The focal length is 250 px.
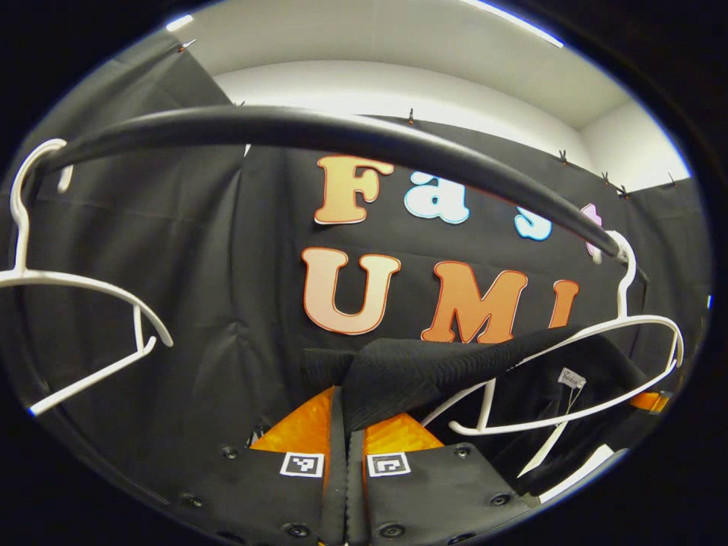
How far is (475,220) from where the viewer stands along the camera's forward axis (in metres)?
0.750

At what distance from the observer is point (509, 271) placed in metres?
0.725

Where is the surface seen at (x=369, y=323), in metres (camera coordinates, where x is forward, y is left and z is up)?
(0.757, -0.019, -0.182)

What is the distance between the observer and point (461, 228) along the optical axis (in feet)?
2.459

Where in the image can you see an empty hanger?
(83, 282)

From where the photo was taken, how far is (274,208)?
0.786 meters

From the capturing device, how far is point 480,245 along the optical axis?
2.438 ft

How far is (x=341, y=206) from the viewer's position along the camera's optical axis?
2.515ft

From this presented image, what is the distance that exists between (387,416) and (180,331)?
668mm

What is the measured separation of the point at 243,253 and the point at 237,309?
21.4 cm

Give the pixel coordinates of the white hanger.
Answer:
(625, 321)

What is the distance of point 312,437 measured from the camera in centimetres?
7.9

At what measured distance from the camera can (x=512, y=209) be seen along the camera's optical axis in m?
0.751

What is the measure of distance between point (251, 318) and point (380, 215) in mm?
578

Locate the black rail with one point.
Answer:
(317, 133)

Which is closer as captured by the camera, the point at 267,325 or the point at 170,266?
the point at 170,266

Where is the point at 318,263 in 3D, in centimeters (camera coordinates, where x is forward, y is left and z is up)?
(75.5, 14.2, 3.4)

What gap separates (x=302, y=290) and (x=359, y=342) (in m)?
0.271

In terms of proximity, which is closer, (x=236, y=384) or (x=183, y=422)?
(x=183, y=422)
